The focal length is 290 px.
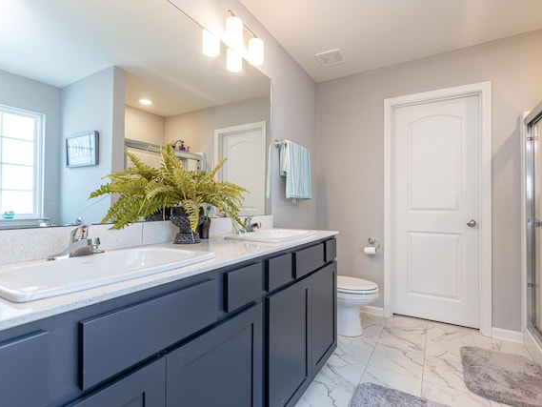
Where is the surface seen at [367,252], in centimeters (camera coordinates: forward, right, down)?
(259, 88, 44)

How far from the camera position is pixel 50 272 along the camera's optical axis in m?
0.89

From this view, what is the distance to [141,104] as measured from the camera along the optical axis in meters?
1.35

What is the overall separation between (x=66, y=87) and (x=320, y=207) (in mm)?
2291

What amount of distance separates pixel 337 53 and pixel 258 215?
60.6 inches

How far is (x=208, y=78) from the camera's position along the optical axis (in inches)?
67.2

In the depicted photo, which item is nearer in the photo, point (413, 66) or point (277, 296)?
point (277, 296)

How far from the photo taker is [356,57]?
2.47m

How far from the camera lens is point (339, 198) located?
282cm

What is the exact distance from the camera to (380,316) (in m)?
2.58

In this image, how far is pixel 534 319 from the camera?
1.94m

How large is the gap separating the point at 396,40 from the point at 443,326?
2348 millimetres

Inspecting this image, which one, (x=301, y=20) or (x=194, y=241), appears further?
(x=301, y=20)

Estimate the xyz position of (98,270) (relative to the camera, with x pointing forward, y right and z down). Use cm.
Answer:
(99, -57, 22)

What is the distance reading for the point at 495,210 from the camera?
2165 millimetres

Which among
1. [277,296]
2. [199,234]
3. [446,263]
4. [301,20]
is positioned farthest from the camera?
[446,263]

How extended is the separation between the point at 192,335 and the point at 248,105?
158 centimetres

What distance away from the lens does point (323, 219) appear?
2914 millimetres

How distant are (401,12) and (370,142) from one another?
3.42 feet

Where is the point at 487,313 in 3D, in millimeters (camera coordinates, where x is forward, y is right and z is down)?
(2183, 1688, 854)

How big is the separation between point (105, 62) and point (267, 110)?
3.81ft

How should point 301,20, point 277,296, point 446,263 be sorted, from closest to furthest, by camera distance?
point 277,296 < point 301,20 < point 446,263

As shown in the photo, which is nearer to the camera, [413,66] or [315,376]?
[315,376]
